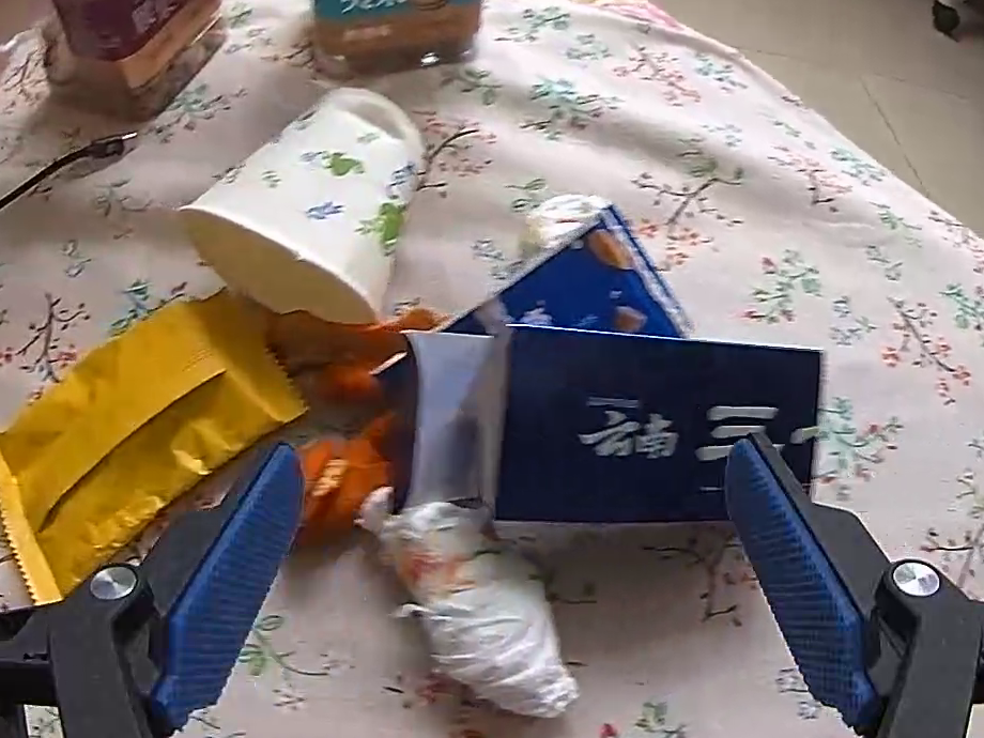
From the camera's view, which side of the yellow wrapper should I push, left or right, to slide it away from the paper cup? right
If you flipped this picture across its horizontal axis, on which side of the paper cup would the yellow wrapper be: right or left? left
